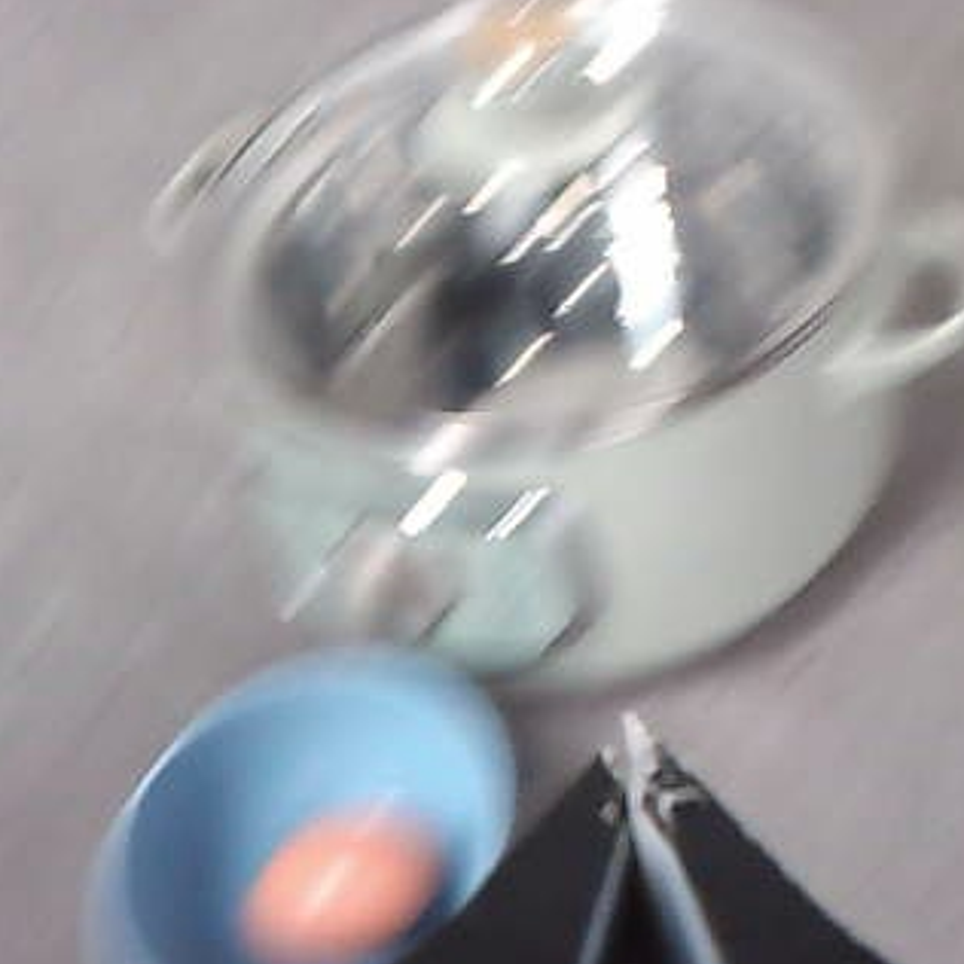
- what is distance of the egg at x=358, y=874 to the camera
A: 12.7cm
B: 23.0cm
C: 76.3cm
D: 41.9cm
- D: 41.9cm
- Say the depth of the lid at x=413, y=248.
A: 80.2cm
B: 120.2cm
C: 180.3cm
D: 53.5cm
- D: 53.5cm
- How wide is the egg at x=358, y=874, so I know how far to open the claw?
A: 4.5cm
B: 8.8cm
- A: 4.5cm
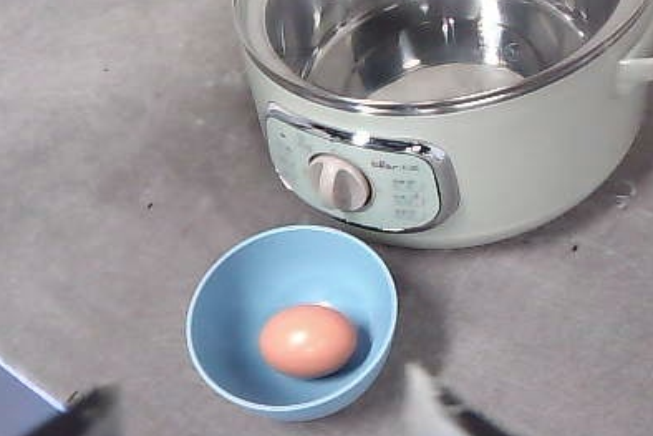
- what is distance of the lid at x=363, y=27 to the camera
A: 7.1cm
B: 52.3cm
C: 26.9cm
D: 13.9cm
- B: 52.3cm
- Say the depth of the egg at x=309, y=340.
A: 20.6cm
B: 86.2cm
C: 42.2cm
- C: 42.2cm
